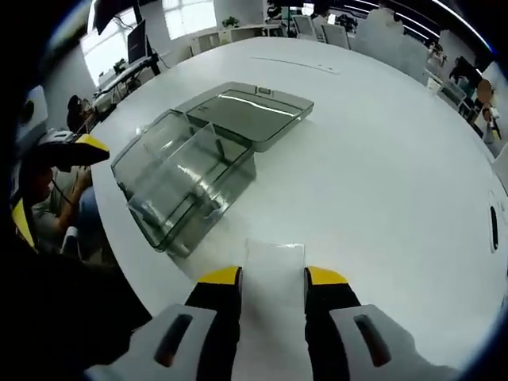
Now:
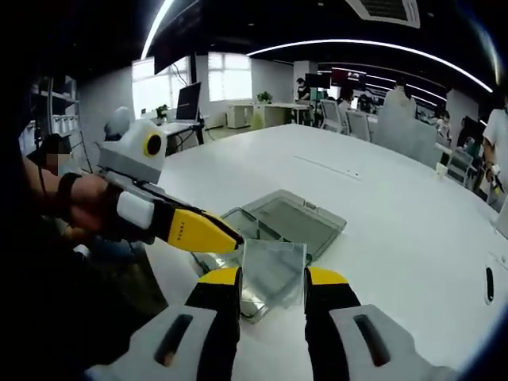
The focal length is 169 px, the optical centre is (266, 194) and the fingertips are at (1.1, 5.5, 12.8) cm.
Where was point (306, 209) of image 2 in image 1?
[259, 95]
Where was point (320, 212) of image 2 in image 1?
[277, 96]
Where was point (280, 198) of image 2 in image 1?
[229, 92]
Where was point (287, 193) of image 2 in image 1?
[237, 84]
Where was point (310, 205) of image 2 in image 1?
[264, 91]
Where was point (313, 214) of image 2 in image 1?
[268, 101]
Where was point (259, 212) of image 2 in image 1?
[198, 109]
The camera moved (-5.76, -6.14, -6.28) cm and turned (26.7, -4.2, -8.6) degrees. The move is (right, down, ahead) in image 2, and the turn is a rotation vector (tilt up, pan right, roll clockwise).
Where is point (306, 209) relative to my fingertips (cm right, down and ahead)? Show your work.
In image 1: (259, 95)
Lens distortion: large, but it has little effect on this depth
With the camera's turn undone = (259, 95) rotated by (-26.7, 4.2, 8.6) degrees = (279, 184)
Parallax in x = 279 - 306 = -27 px
Pixels from centre = 279 - 266 = 13 px
Depth = (focal length * move right - pixels from centre * move ahead) / parallax = (169 * (-5.76) - 13 * (-6.28)) / (-27) = (-973.44 - (-81.64)) / (-27) = -891.8 / (-27) = 33.0 cm
Right of the camera ~ 8.1 cm
Down from the camera ~ 3.0 cm
From the fingertips = (right, down, depth) - fingertips = (8.1, 3.0, 33.0) - (1.1, 5.5, 12.8) = (7.0, -2.5, 20.2) cm
Would closing now pinch that exact spot? no
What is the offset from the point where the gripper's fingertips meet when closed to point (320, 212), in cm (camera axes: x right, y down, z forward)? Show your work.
In image 1: (277, 96)
Lens distortion: too large to triangulate
Estimated depth ~ 31.9 cm
Right of the camera ~ 10.6 cm
Down from the camera ~ 3.6 cm
From the fingertips = (right, down, depth) - fingertips = (10.6, 3.6, 31.9) - (1.1, 5.5, 12.8) = (9.5, -1.9, 19.1) cm
Would closing now pinch that exact spot? no
